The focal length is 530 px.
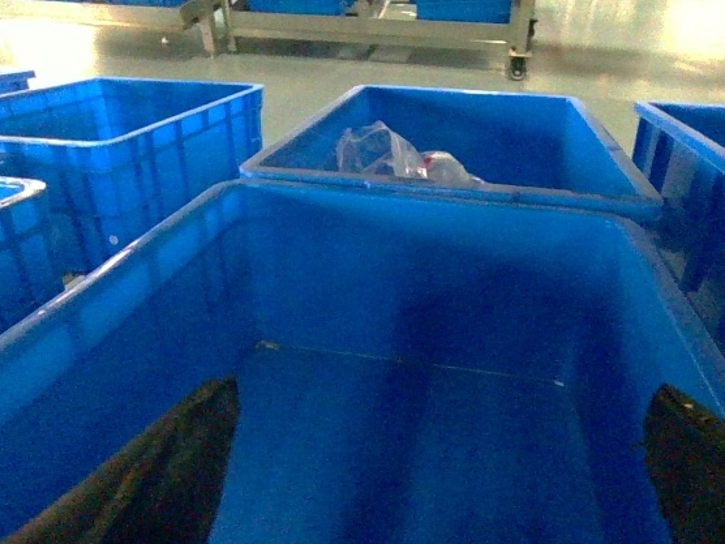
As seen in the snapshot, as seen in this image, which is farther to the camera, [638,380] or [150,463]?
[638,380]

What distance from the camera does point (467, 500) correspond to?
13.84 inches

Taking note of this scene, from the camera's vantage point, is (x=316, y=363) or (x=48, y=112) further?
(x=48, y=112)

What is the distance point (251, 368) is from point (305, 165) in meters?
0.23

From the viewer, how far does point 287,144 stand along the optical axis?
539 mm

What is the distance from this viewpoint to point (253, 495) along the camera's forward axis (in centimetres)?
36.2

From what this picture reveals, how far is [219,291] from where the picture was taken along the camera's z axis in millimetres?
422

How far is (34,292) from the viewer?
438 mm

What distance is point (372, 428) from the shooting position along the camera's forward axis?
40.8cm

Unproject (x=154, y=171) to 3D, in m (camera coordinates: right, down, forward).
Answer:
(-0.238, -0.115, 0.619)

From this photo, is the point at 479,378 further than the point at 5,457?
Yes

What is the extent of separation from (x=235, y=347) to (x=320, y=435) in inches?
4.36

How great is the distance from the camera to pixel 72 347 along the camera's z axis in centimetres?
27.1

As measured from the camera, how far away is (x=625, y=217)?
390mm

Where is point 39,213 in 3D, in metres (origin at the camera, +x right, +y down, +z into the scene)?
(-0.258, -0.047, 0.436)

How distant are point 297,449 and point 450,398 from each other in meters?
0.13

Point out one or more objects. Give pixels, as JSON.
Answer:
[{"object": "clear plastic bag", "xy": [393, 154]}, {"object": "empty blue bin", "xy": [411, 286]}]

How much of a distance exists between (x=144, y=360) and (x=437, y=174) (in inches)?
16.68
